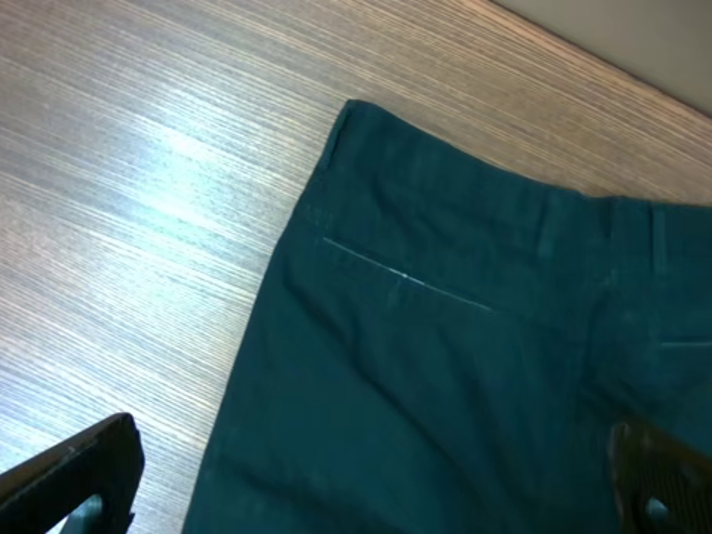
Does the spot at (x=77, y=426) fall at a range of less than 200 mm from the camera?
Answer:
no
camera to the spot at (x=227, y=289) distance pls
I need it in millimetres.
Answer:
I'd say 342 mm.
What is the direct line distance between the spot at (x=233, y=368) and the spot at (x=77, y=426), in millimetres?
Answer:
My estimate is 116 mm.
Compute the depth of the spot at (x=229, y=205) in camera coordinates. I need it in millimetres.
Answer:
It's 345 mm away.
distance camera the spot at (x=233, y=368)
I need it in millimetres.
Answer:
It's about 333 mm away.
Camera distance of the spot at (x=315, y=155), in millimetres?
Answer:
346 mm, roughly.
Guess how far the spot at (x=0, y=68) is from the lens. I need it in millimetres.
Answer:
Looks like 352 mm.
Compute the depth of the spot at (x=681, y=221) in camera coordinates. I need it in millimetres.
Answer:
The spot at (x=681, y=221) sits about 333 mm away.
